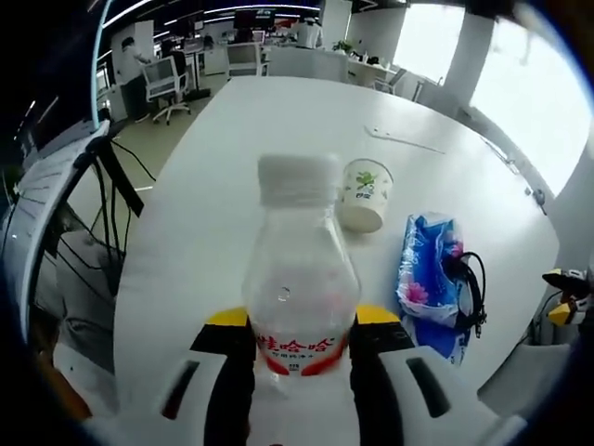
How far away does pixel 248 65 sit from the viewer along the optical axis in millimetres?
1792

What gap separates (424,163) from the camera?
1.310 feet

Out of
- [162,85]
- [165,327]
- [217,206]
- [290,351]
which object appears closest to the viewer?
[290,351]

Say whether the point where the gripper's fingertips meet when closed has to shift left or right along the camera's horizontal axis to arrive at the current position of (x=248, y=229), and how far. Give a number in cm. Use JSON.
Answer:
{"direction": "left", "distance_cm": 6.4}

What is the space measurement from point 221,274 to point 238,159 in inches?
8.11

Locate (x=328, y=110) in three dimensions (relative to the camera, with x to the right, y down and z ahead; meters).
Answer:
(0.074, -0.327, 0.505)

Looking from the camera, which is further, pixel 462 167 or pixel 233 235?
pixel 462 167

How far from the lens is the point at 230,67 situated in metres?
1.790

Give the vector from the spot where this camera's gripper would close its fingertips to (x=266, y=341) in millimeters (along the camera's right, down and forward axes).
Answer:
(-14, 5, -46)

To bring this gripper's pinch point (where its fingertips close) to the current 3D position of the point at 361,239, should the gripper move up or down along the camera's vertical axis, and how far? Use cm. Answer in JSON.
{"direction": "up", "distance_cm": 2.8}

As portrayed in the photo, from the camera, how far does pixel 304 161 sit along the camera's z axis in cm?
6.0

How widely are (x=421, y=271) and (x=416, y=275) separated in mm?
11

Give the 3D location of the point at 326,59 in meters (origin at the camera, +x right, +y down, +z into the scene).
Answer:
(0.127, -0.885, 0.789)

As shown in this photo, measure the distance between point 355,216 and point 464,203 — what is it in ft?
1.085

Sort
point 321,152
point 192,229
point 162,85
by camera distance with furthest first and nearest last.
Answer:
point 162,85, point 321,152, point 192,229

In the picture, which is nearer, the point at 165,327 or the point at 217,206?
the point at 165,327

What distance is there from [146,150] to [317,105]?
2.155 metres

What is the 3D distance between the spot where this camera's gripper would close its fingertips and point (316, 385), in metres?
0.106

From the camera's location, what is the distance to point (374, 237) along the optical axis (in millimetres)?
249

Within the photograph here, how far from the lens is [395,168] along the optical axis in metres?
0.360

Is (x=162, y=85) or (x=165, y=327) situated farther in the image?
(x=162, y=85)

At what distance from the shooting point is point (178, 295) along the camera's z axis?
17.1cm

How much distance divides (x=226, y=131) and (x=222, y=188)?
0.186m

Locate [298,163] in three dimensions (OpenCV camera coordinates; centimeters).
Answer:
(-0.1, -1.8, 6.0)

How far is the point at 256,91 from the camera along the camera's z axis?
1.873 feet

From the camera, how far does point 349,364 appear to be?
152 mm

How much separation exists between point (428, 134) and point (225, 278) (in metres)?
0.743
